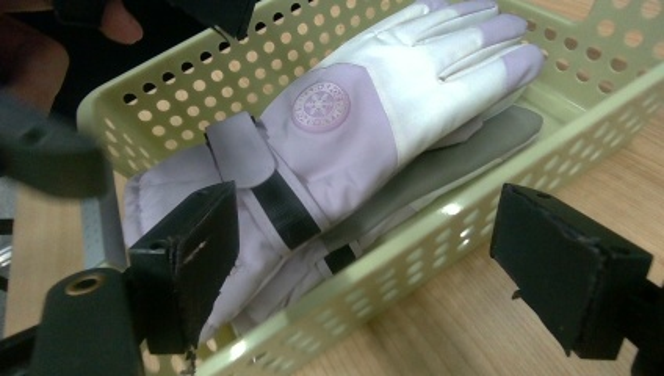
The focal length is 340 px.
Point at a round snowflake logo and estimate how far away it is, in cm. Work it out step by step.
Pixel: (321, 107)
Opposite edges: (301, 127), (340, 88)
Apparent size = sqrt((340 - 301)^2 + (127 - 88)^2) = 55 px
Real size: about 2.9 cm
Distance = focal length * real size / apparent size = 340 * 2.9 / 55 = 17.9 cm
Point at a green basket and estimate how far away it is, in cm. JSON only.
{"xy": [215, 77], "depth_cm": 25.5}
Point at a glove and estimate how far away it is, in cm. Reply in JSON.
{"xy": [418, 77], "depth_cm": 17.3}
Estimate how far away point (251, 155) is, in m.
0.165
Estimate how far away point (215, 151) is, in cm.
17.4
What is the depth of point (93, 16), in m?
0.137
